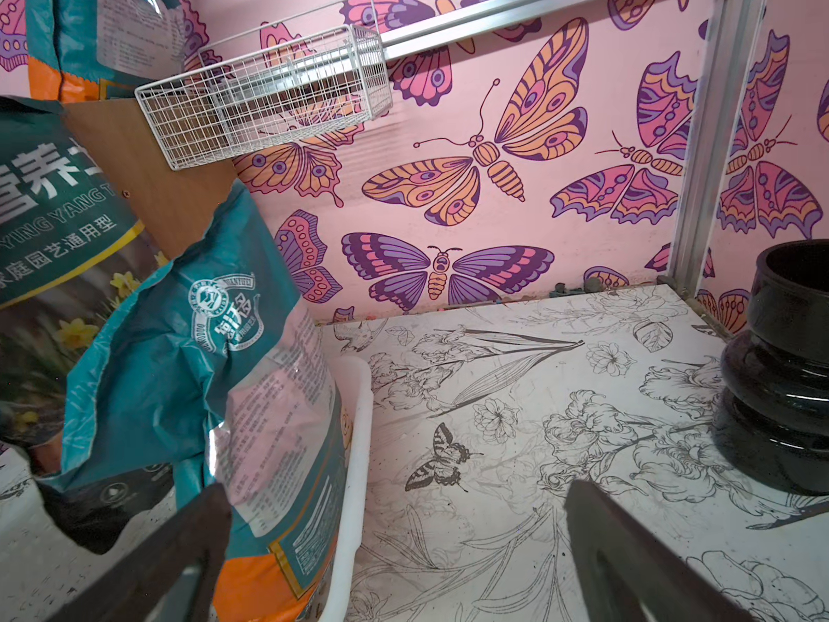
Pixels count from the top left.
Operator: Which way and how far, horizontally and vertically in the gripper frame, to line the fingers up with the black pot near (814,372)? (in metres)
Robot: 0.308 to the right / 0.070 down
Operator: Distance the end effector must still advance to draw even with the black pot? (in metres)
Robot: 0.152
